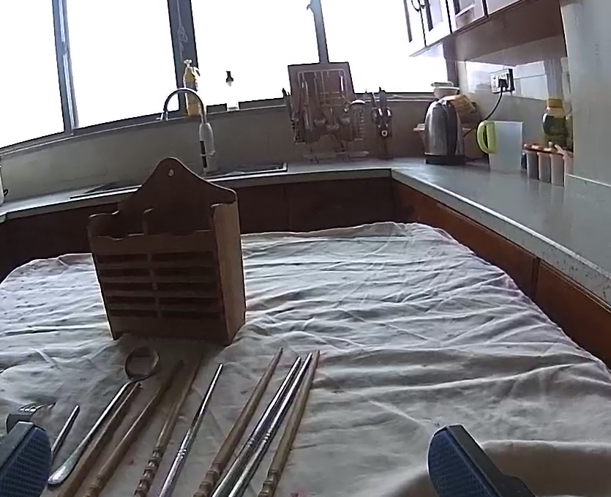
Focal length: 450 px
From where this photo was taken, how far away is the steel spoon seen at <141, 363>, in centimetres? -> 39.0 centimeters
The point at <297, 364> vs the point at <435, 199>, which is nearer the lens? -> the point at <297, 364>
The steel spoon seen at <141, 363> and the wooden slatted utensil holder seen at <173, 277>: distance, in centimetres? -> 9.1 centimeters
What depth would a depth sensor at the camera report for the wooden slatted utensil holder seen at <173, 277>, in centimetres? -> 43.0 centimeters
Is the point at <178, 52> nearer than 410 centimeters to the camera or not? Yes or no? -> yes
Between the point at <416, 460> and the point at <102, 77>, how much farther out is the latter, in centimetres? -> 180.1 centimeters
